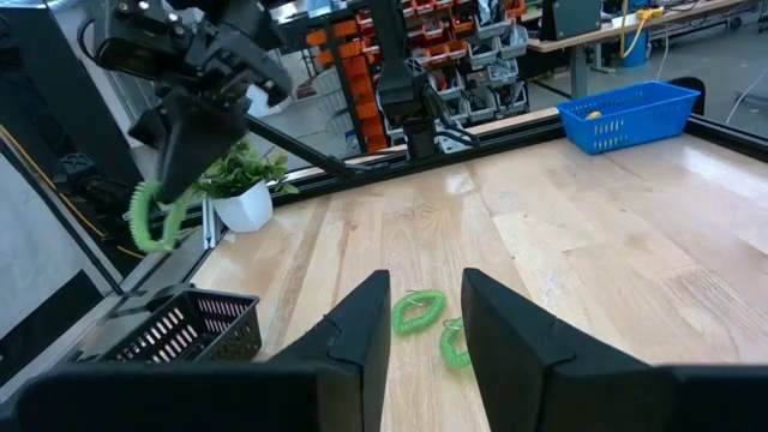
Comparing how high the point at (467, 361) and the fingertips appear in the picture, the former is lower.
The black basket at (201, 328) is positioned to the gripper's left.
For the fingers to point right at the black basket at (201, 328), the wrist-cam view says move down.
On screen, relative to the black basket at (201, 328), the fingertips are higher.
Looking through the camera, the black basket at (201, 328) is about 15.9 inches away.
